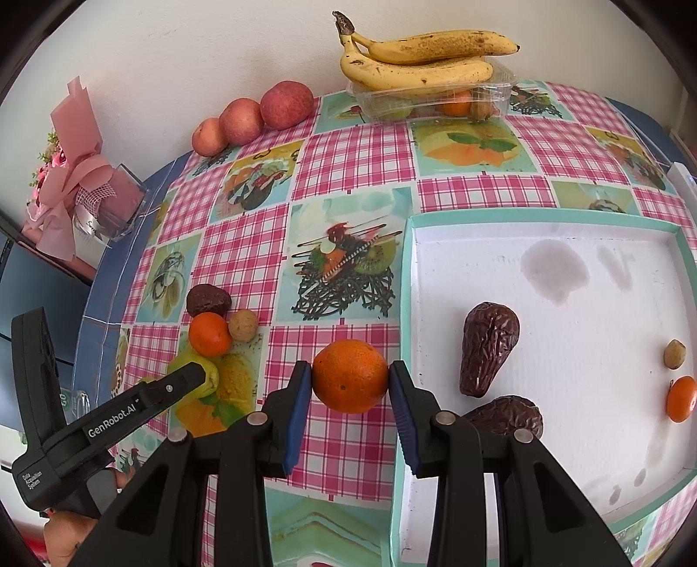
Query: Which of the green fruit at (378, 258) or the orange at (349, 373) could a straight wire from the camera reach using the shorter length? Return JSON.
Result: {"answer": "the orange"}
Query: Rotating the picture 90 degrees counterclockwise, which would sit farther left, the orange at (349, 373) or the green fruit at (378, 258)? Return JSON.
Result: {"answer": "the green fruit"}
